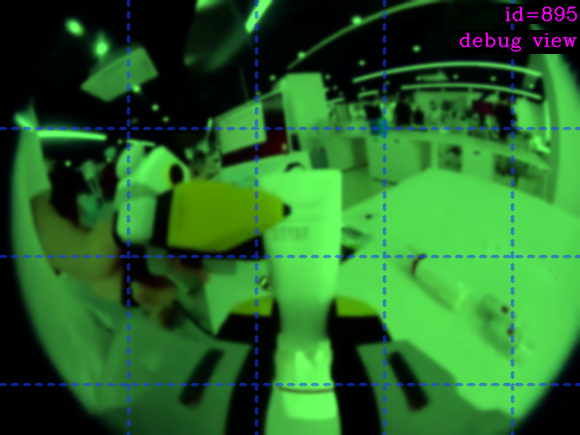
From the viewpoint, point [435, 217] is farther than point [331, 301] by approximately 369 mm.
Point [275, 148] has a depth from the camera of 602 mm.
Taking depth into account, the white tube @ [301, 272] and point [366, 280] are 299 mm apart.
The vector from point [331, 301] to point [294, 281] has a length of 28 mm.
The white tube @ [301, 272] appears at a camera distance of 92 mm.
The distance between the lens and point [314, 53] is 3268 mm.
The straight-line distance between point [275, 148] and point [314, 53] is 4418 mm.
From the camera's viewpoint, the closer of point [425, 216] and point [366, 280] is point [366, 280].
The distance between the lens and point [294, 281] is 93 mm.
